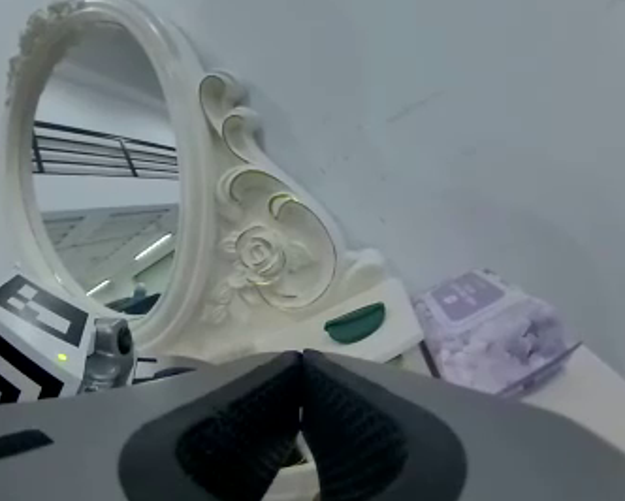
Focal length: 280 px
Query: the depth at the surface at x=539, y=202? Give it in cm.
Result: The depth is 31.0 cm.
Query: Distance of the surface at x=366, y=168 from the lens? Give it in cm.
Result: It's roughly 34.1 cm from the lens.
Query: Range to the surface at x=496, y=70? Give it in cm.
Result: Maybe 28.6 cm.
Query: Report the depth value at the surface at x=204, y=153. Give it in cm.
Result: The depth is 32.2 cm.
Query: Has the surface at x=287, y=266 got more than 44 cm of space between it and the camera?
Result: no
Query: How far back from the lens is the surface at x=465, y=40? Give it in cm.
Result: Roughly 28.4 cm.
